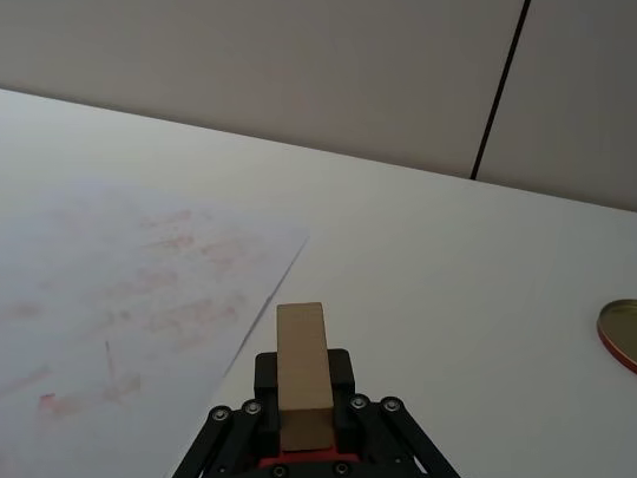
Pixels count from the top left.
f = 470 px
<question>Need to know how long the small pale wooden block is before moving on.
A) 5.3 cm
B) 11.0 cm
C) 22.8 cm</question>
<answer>A)</answer>
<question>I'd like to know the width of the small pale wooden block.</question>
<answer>1.8 cm</answer>
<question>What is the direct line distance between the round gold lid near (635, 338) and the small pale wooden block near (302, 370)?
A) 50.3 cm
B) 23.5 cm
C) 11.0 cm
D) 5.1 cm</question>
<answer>B)</answer>
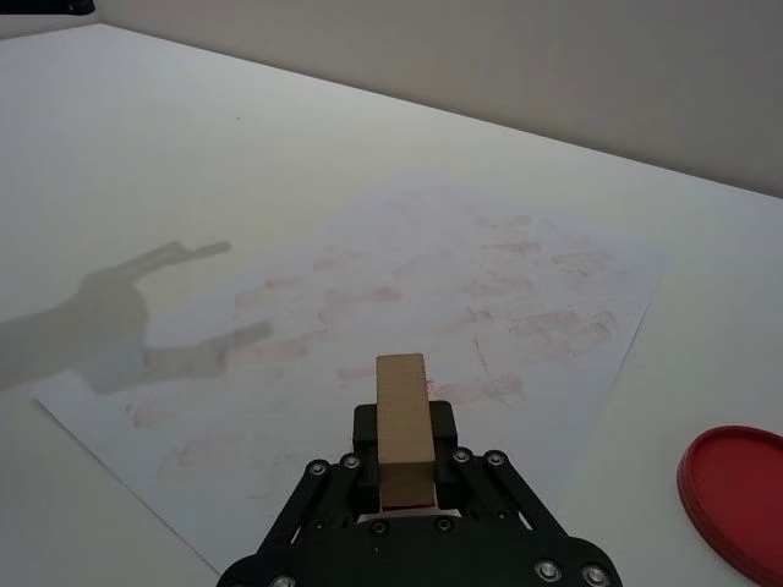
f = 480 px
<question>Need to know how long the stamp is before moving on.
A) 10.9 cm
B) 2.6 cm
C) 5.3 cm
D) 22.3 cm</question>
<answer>C)</answer>
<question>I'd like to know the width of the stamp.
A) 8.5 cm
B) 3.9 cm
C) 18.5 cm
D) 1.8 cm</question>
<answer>D)</answer>
